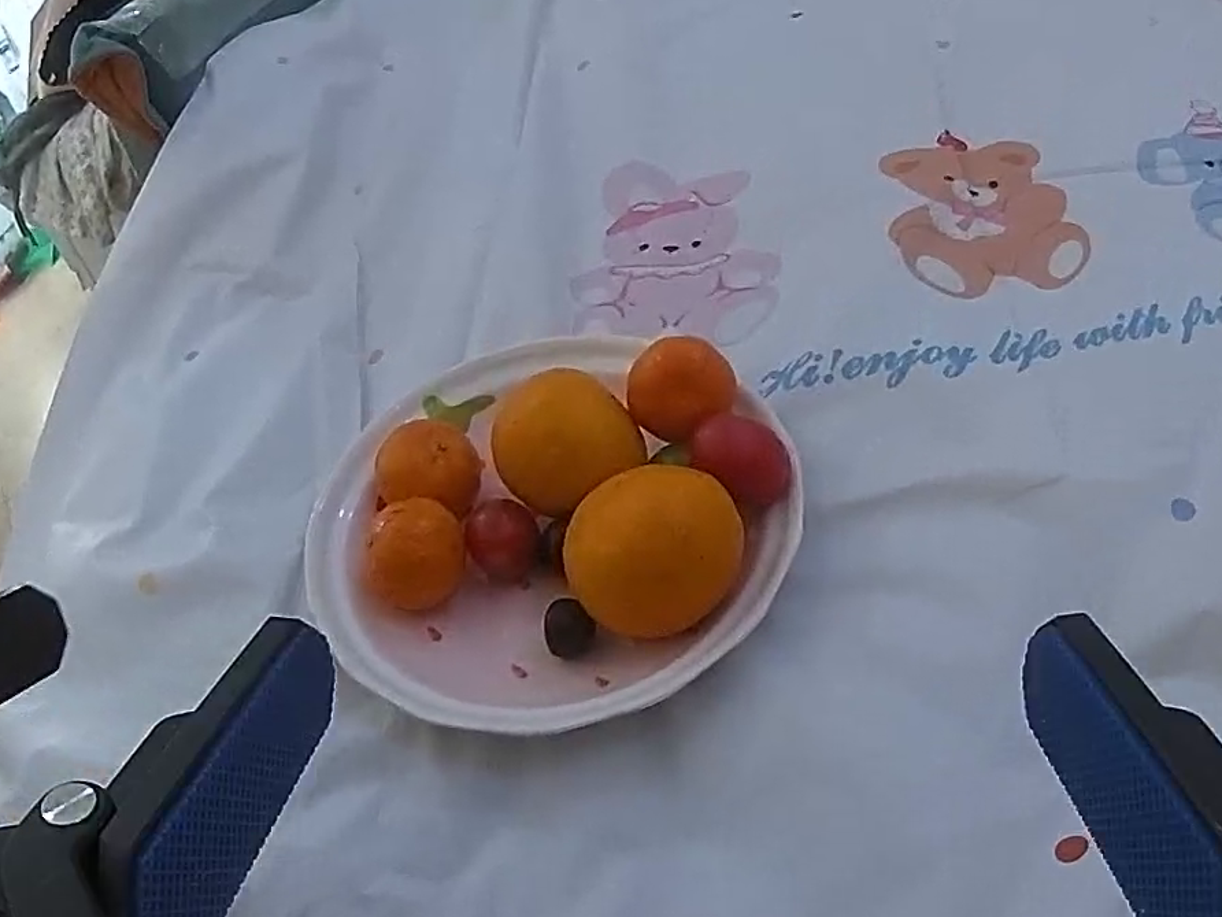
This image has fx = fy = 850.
Width across the big orange @ (654, 546), please. (in mm) No need to be exact.
=> about 61 millimeters
How far into the scene is the pink plate @ (471, 662), counting from the camera? (in mm) No need to be exact.
=> about 296 millimeters
